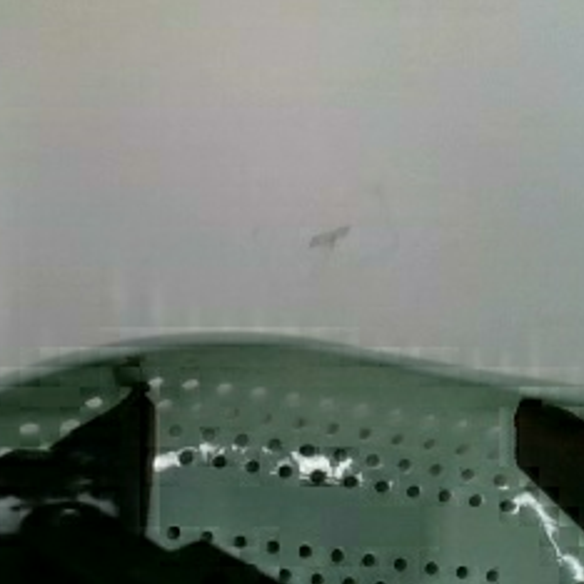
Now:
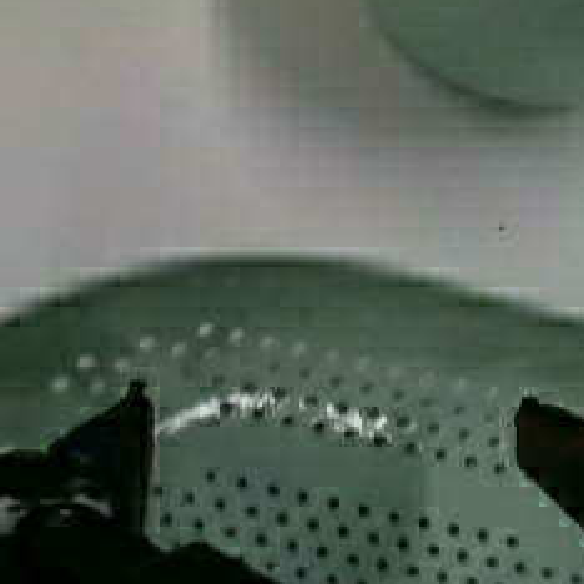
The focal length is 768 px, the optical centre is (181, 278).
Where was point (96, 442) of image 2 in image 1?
on the gripper
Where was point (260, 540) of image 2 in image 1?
out of view
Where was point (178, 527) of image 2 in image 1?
out of view
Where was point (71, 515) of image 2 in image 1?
on the gripper
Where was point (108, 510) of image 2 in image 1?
on the gripper
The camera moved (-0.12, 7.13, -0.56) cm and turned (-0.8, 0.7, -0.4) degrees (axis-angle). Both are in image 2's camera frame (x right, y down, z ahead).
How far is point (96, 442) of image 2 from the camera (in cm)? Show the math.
In image 1: it moves with the camera, so can't triangulate
Depth by eye ≈ 12.8 cm
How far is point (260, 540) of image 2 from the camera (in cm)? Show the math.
In image 1: out of view, so can't triangulate
Depth by eye ≈ 19.9 cm
